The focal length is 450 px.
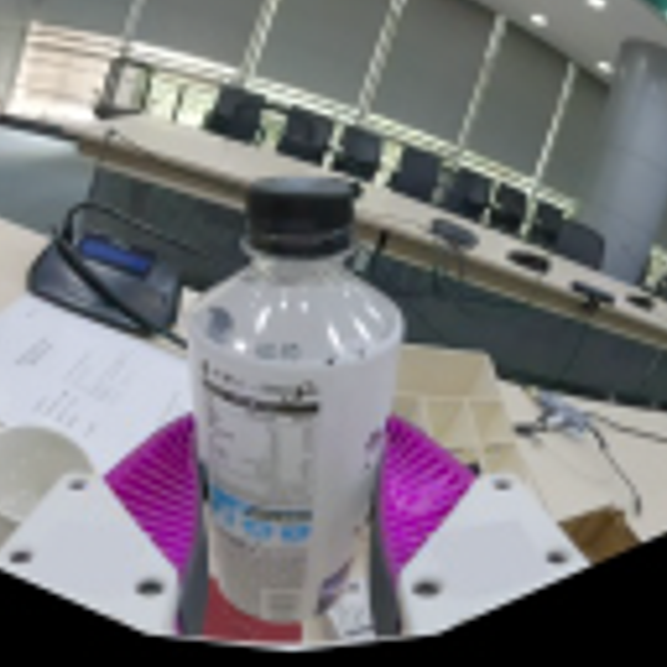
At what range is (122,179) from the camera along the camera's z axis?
1.647 metres

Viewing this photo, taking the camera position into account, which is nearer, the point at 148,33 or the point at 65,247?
the point at 65,247

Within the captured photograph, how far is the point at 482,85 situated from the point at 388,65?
3.981 ft

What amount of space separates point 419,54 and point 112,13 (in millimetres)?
3461

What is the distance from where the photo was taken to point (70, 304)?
0.492m

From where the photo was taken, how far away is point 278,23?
389.9 centimetres

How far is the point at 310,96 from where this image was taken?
4358 millimetres

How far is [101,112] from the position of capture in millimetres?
3537

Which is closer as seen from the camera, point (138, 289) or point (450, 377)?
point (450, 377)

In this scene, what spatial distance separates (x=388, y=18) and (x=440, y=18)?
65.2 centimetres

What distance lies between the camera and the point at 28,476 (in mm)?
246

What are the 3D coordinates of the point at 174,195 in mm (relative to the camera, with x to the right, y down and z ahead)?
(-648, -548, 1714)

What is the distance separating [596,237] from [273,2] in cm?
384.9

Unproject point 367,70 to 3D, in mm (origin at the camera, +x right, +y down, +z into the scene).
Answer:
(416, -2798, 4319)

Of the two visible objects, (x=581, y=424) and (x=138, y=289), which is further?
(x=581, y=424)

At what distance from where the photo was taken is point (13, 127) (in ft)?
11.453

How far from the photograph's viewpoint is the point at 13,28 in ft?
10.022

